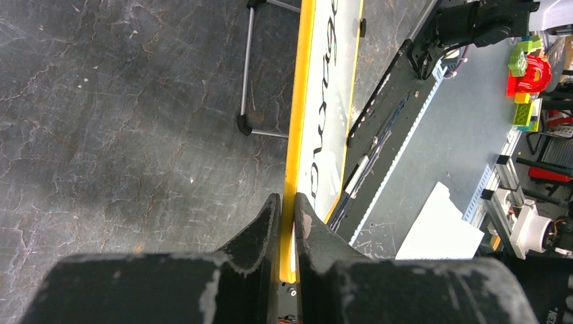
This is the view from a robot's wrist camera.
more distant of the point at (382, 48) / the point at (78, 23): point at (382, 48)
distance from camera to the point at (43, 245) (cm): 25.0
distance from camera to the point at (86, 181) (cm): 26.1
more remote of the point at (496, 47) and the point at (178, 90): point at (496, 47)
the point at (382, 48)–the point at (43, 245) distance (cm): 48.5
